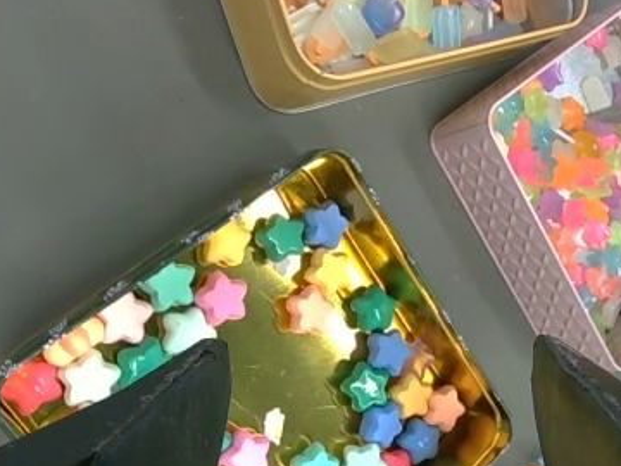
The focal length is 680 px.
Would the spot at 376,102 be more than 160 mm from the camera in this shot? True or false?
true

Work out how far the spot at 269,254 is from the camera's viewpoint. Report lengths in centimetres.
32 cm

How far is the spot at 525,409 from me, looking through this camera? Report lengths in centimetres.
39 cm

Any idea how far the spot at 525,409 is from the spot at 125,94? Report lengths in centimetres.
28 cm

